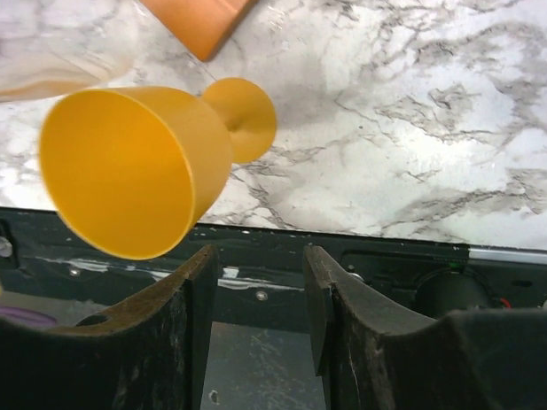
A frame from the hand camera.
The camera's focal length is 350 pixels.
Prompt: How far is pixel (511, 315) to pixel (203, 181) in centimeters? Roughly is fine.
Response: The estimated distance from pixel (203, 181) to pixel (511, 315) is 14 cm.

Prompt: Distance of pixel (304, 212) from camera < 20 cm?
Response: no

Prompt: Can you measure pixel (156, 173) to pixel (513, 147) in centimeters? Roughly is fine.
Response: The straight-line distance between pixel (156, 173) and pixel (513, 147) is 26 cm.

Prompt: Out of pixel (68, 103) and pixel (7, 169), which one is the farther away?
Response: Between pixel (68, 103) and pixel (7, 169), the more distant from the lens is pixel (7, 169).

Prompt: What depth would a depth sensor at the camera report for pixel (513, 147) in centimeters? Roughly is fine.
Response: From where the picture was taken, pixel (513, 147) is about 26 cm away.

